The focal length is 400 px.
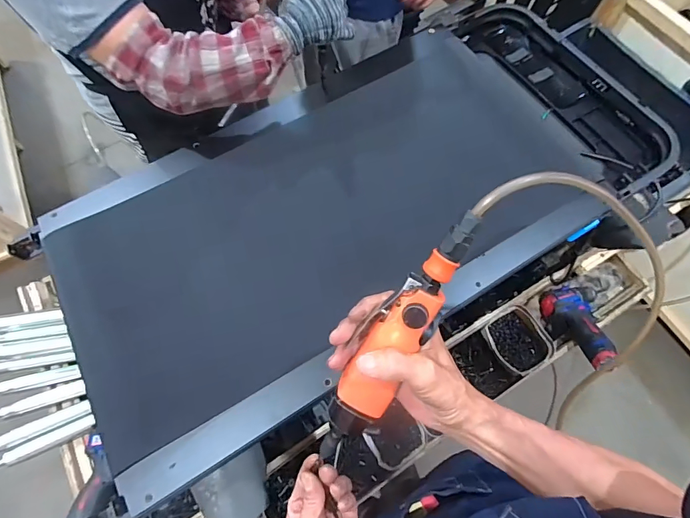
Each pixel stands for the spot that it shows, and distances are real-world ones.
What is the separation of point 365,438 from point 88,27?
79.3cm

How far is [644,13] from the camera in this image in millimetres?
923

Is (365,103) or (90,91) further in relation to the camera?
(90,91)

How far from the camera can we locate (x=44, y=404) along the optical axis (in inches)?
33.67

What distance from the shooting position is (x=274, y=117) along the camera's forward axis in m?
0.734

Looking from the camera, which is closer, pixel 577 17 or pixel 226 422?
pixel 226 422

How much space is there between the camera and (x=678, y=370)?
138.9cm

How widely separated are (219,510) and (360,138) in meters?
0.589

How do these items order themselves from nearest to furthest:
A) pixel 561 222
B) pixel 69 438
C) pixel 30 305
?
1. pixel 561 222
2. pixel 69 438
3. pixel 30 305

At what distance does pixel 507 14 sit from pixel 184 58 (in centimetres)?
65.5

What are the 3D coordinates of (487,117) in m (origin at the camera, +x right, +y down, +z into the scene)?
(0.238, -0.235, 0.650)

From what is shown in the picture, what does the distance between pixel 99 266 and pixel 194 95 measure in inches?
11.32

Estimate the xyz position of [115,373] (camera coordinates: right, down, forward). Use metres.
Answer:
(-0.307, 0.153, 0.565)

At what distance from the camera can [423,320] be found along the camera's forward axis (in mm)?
346

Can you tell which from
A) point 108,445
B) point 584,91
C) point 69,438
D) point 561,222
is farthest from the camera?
point 69,438

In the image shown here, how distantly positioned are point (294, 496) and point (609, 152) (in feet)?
2.428

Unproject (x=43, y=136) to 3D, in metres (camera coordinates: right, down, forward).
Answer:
(-1.364, -0.563, 1.861)

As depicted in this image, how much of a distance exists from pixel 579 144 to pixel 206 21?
0.742 metres

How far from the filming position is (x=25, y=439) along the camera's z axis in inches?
32.10

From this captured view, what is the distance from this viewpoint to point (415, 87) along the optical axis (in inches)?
27.74

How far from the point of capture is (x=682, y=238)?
1123 millimetres

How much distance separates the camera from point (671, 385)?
1.410 m

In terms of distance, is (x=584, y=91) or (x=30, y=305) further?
(x=30, y=305)
